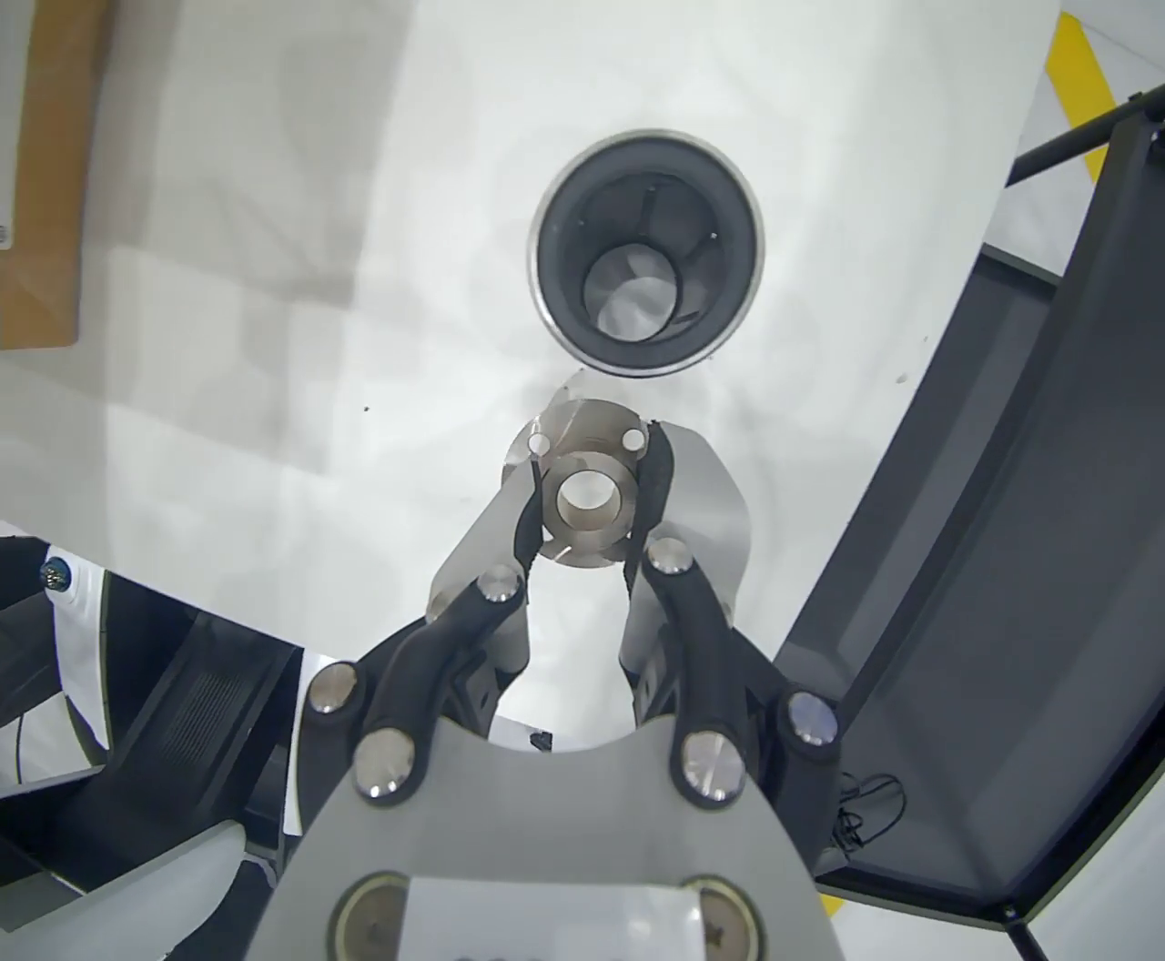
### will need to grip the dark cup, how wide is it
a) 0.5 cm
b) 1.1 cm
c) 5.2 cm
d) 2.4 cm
c

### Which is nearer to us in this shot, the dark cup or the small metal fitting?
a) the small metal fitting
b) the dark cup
b

